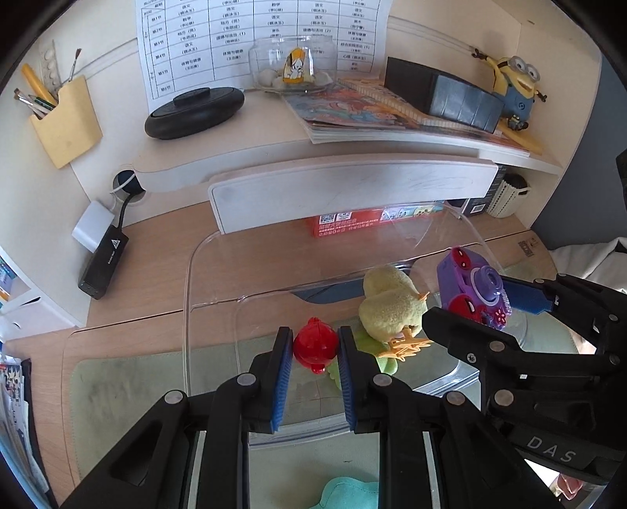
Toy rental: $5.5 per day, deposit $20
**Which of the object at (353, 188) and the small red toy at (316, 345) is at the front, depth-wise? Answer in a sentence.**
The small red toy is closer to the camera.

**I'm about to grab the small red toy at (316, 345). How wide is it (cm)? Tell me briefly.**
Looks like 2 centimetres.

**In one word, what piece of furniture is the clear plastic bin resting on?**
Desk

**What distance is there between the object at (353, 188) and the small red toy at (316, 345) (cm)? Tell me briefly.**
10 centimetres or so.

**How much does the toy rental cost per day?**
$5.5

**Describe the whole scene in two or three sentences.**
A black two-jawed gripper reaches over a wooden desk with a clear plastic bin holding small toys. Above the desk is a pale shelf with a black oval case, a clear bowl, magazines, a dark box and a yellow and blue figure. A printed table hangs on the back wall, and a pen holder is on the left.

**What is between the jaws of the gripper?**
A small round red toy

